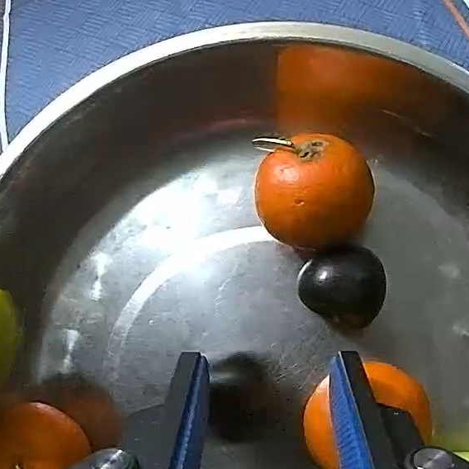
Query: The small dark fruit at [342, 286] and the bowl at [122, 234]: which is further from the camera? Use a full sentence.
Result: Of the small dark fruit at [342, 286] and the bowl at [122, 234], the one with the larger depth is the bowl.
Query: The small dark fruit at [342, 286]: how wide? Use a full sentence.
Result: Width-wise, the small dark fruit at [342, 286] comes in at 27 mm.
